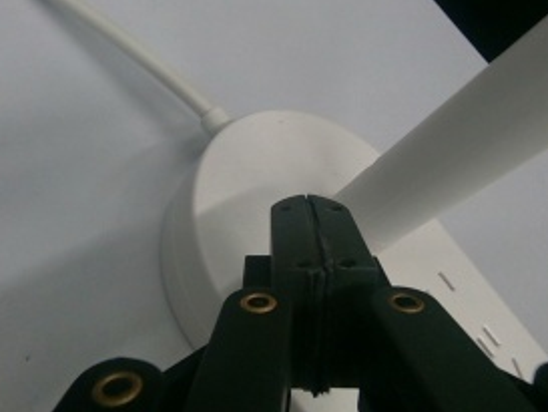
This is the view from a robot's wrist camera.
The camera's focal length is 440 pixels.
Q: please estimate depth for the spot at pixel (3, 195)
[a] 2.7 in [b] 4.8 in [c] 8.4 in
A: b
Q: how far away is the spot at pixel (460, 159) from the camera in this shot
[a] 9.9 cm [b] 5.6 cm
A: a
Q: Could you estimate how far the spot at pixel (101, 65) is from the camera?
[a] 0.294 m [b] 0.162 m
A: b
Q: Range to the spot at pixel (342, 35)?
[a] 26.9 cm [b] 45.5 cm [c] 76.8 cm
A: a
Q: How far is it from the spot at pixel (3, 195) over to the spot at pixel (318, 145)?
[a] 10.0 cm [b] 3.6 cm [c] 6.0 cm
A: a
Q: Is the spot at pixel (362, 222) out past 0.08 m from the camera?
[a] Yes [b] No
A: a
